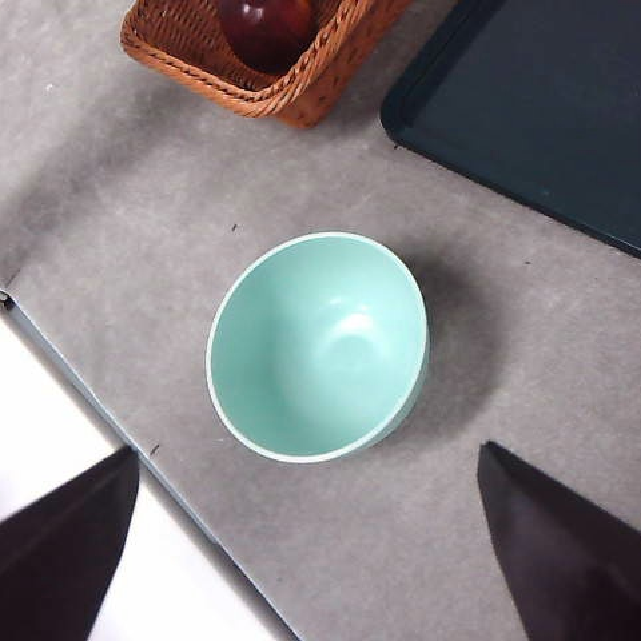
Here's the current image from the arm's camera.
### Pulling the basket near (174,36) toward the side edge of the photo it's closest to: right or left?
left

### Swinging the camera right or left: which one points it more at the dark tray near (581,107)?
right

